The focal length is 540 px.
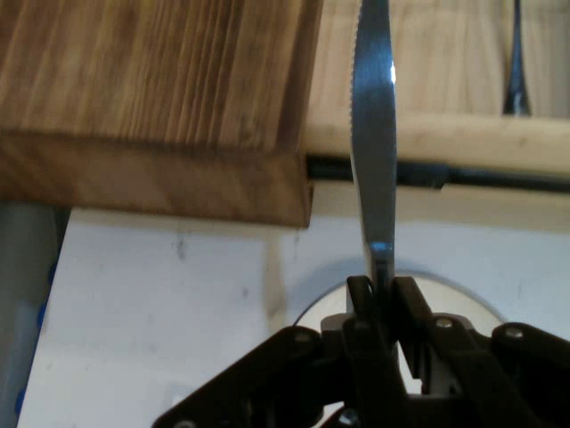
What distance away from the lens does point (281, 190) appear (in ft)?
1.215

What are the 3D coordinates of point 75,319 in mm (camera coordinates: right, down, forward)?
(-166, 84, 430)

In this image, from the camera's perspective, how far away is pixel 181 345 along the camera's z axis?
41.3cm

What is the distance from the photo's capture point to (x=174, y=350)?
1.353 feet

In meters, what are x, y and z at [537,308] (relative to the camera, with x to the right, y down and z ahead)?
(0.182, 0.069, 0.394)

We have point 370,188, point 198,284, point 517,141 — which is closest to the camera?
point 370,188

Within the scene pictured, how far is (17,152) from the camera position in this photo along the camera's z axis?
36.3 cm

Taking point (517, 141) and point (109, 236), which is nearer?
point (517, 141)

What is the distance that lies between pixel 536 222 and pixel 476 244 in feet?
0.162

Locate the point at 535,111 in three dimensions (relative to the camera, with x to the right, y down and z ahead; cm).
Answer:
(20.1, -8.2, 43.7)

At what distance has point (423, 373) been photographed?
0.139 m

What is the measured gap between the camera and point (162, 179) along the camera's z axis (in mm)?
377

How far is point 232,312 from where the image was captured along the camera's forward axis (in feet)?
1.370

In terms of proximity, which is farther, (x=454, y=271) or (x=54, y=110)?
(x=454, y=271)

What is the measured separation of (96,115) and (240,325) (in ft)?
0.606

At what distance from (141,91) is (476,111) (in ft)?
0.870

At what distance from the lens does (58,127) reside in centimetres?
33.6

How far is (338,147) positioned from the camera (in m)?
0.350

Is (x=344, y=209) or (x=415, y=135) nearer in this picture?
(x=415, y=135)

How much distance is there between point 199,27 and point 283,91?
0.077m

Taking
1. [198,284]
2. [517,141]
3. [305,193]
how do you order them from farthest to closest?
[198,284] > [305,193] > [517,141]

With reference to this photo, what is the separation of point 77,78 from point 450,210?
0.288m

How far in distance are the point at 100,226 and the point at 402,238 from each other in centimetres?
25.0
